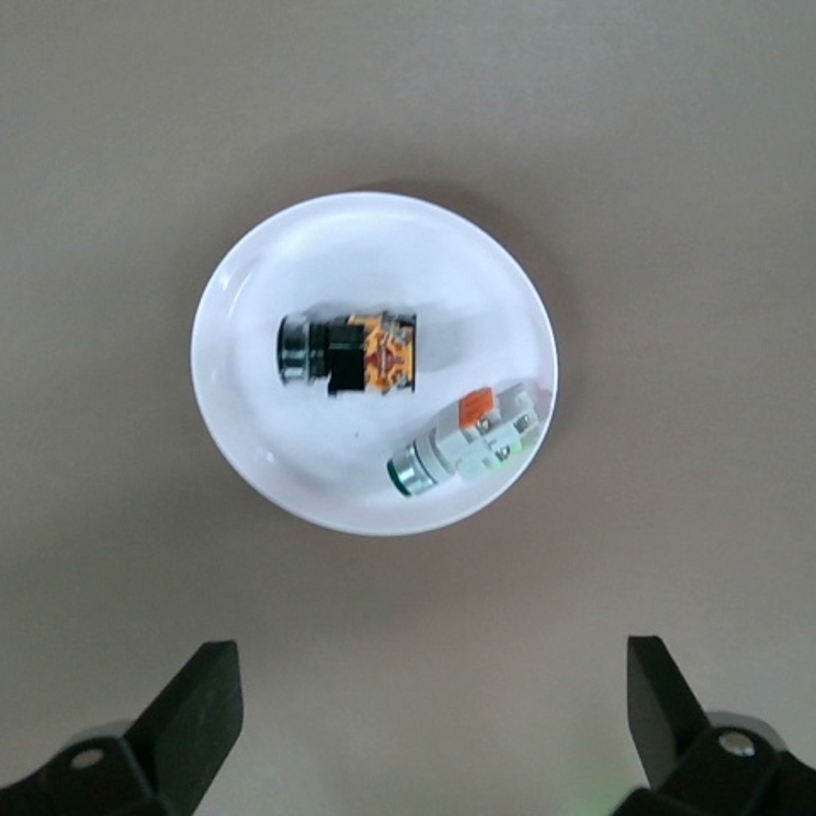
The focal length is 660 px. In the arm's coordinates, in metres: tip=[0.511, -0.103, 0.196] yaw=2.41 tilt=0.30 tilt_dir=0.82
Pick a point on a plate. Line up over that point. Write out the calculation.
Plate: pixel (311, 463)
Where the gripper would land: (453, 370)
Gap right in the picture ≈ -0.080 m
Gap up in the picture ≈ -0.053 m
Picture right, in the arm's axes = (cos(yaw), sin(yaw)) = (cos(2.41), sin(2.41)) = (-0.744, 0.668)
Picture up, in the arm's axes = (-sin(yaw), cos(yaw)) = (-0.668, -0.744)
Move = gap right × picture right + gap up × picture up = -0.080 × (-0.744, 0.668) + (-0.053) × (-0.668, -0.744) = (0.095, -0.014) m
Target = tip + move = (0.511, -0.103) + (0.095, -0.014) = (0.606, -0.117) m
Length of the move = √(0.095² + (-0.014)²) = 0.096 m
Lined up before the move (within 0.02 m)? 0.096 ≥ 0.02, so no
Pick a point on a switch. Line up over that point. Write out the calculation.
Switch: pixel (347, 352)
Where the gripper would land: (453, 370)
Gap right in the picture ≈ -0.049 m
Gap up in the picture ≈ 0.020 m
Picture right, in the arm's axes = (cos(yaw), sin(yaw)) = (cos(2.41), sin(2.41)) = (-0.744, 0.668)
Picture up, in the arm's axes = (-sin(yaw), cos(yaw)) = (-0.668, -0.744)
Move = gap right × picture right + gap up × picture up = -0.049 × (-0.744, 0.668) + 0.020 × (-0.668, -0.744) = (0.023, -0.048) m
Target = tip + move = (0.511, -0.103) + (0.023, -0.048) = (0.534, -0.151) m
Length of the move = √(0.023² + (-0.048)²) = 0.053 m
Lined up before the move (within 0.02 m)? 0.053 ≥ 0.02, so no
